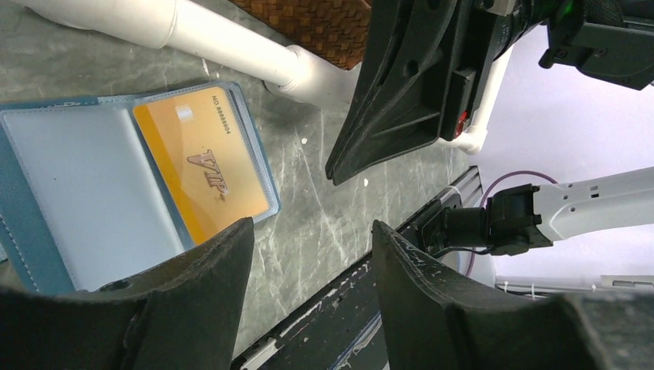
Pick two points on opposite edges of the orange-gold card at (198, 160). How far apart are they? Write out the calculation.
Real size ≈ 5.5 cm
Edge pixels: (162, 177), (244, 140)
Apparent size = √((244 − 162)² + (177 − 140)²) = 90 px
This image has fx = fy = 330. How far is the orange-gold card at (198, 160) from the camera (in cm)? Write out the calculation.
Distance from the camera = focal length × real size ÷ apparent size = 330 × 5.5 ÷ 90 = 20.2 cm
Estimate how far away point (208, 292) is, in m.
0.091
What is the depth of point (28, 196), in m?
0.152
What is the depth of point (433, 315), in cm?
6.5
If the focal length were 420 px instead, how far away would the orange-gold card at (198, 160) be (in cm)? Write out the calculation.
Distance from the camera = focal length × real size ÷ apparent size = 420 × 5.5 ÷ 90 = 25.7 cm
